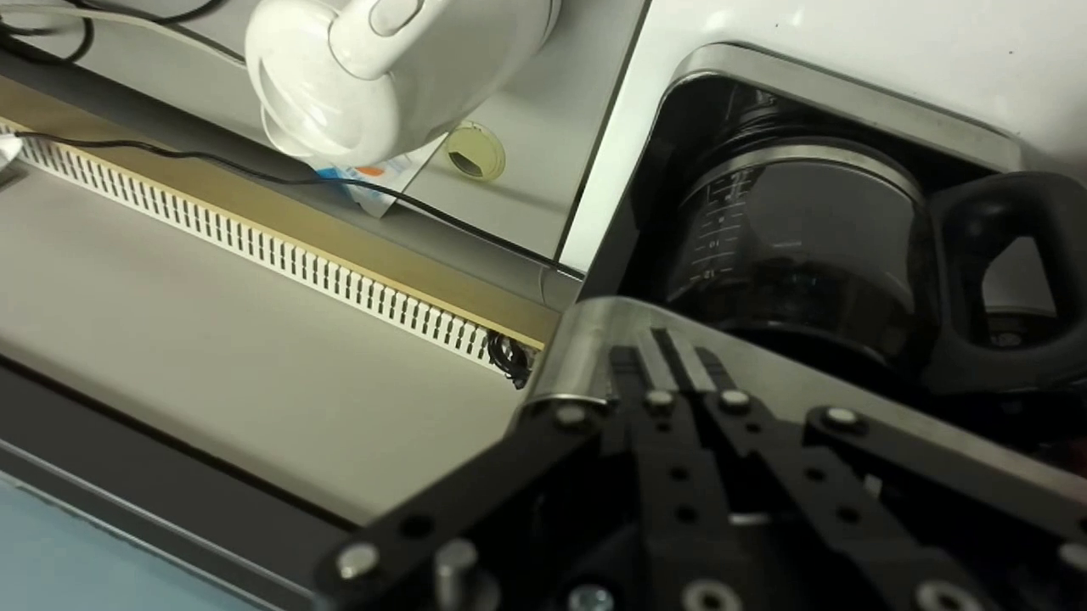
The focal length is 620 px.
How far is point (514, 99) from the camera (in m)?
0.581
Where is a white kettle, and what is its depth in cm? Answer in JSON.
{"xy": [368, 63], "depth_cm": 33.9}
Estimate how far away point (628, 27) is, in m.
0.503
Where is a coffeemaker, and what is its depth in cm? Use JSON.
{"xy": [816, 204], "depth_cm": 27.5}
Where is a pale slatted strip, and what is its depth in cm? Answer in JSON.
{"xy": [273, 255], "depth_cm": 65.3}
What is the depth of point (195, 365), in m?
0.592
